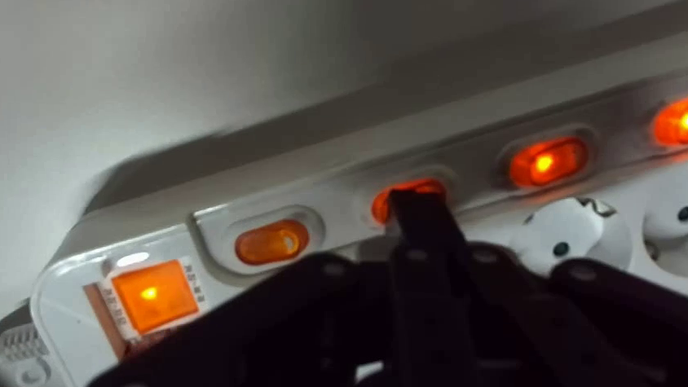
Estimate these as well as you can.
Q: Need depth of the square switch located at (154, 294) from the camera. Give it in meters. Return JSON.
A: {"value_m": 0.175}
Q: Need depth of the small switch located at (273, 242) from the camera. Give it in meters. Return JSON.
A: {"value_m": 0.175}
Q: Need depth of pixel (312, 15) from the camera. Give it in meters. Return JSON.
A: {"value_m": 0.189}
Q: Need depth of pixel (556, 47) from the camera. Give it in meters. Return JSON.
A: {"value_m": 0.203}
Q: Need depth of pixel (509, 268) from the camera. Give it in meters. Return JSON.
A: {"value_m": 0.128}
